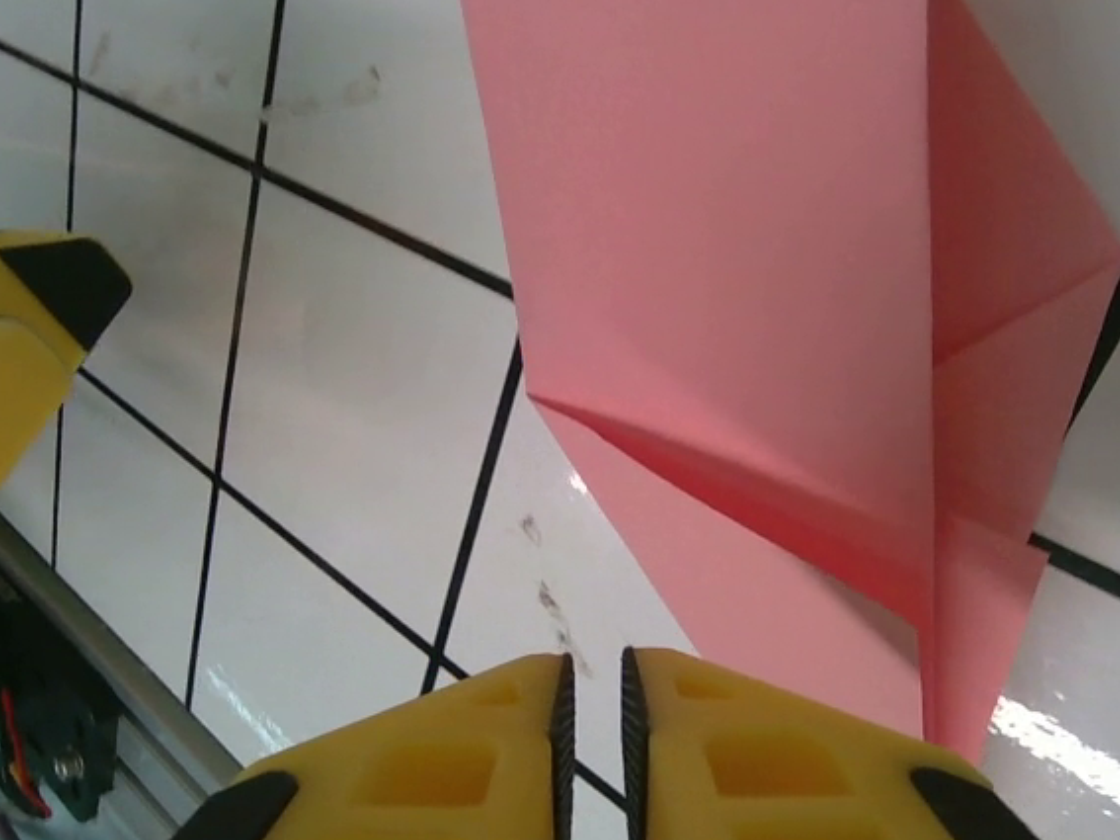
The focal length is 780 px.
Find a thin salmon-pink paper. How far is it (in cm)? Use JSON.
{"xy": [804, 386], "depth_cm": 13.6}
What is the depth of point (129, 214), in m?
0.254
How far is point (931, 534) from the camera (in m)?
0.128
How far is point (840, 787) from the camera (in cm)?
6.3
